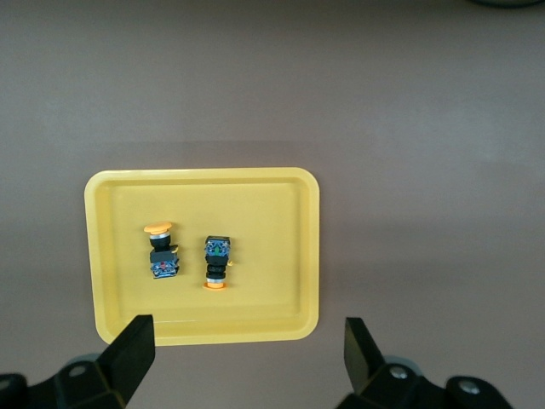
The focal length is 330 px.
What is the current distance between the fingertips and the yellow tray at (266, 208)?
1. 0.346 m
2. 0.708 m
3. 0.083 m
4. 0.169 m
1.
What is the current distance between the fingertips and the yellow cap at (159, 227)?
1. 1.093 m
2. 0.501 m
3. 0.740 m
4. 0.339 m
4.
